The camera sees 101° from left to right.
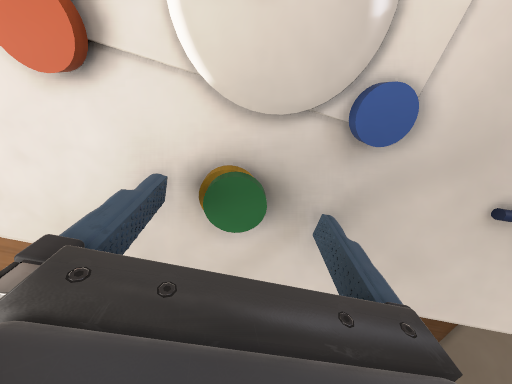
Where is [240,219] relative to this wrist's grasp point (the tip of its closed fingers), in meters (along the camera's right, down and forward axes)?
(-0.004, 0.008, -0.002)

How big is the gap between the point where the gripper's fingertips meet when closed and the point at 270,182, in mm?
27

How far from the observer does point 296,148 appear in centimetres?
15.0

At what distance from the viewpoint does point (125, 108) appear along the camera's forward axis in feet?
0.447

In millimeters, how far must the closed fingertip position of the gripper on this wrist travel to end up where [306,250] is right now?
76

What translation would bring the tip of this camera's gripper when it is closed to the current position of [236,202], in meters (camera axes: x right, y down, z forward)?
(-0.006, -0.004, -0.008)

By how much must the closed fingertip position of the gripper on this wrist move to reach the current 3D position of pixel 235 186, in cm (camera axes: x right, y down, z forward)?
(-0.6, -1.5, -1.3)

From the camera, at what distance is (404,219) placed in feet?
0.582

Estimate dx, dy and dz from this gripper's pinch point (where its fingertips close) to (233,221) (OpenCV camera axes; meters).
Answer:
(-0.009, 0.010, -0.001)

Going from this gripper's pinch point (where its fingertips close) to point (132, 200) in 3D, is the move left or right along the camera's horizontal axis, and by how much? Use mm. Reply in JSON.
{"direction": "left", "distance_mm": 53}

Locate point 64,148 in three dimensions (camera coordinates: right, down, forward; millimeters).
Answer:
(-132, -30, 146)

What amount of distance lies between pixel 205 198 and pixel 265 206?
41 mm

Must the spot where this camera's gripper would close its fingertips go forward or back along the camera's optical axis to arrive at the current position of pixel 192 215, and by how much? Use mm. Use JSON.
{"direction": "forward", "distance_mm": 19}

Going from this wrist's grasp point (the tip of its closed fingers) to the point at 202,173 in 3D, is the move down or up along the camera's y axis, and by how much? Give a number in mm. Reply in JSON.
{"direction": "up", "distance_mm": 25}

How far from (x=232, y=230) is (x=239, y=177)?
4.2 centimetres

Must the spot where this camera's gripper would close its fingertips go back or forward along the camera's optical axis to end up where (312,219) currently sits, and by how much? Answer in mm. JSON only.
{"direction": "forward", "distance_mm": 23}

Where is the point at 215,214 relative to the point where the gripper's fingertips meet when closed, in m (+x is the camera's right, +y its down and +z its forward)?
(-0.021, 0.005, -0.004)

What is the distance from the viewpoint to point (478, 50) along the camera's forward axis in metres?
0.127

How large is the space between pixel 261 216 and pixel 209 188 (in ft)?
0.135

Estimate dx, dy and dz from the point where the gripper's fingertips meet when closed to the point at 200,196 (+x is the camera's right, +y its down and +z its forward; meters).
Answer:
(-0.033, -0.008, 0.001)
